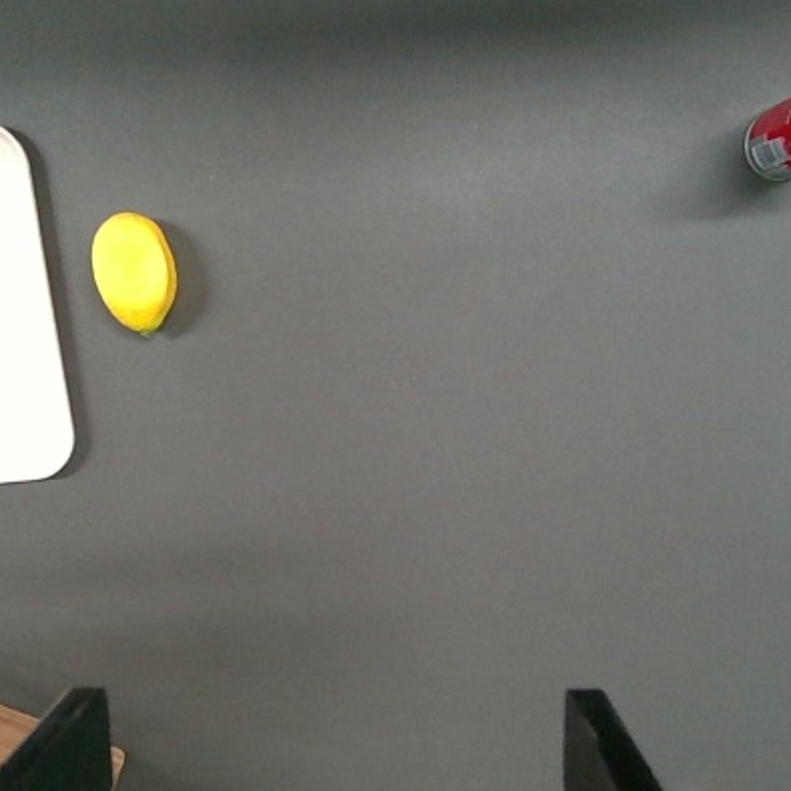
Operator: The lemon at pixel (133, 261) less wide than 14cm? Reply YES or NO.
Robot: YES
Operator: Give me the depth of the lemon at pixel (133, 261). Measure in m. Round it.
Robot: 0.55m
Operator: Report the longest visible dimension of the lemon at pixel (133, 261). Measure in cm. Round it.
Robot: 8cm
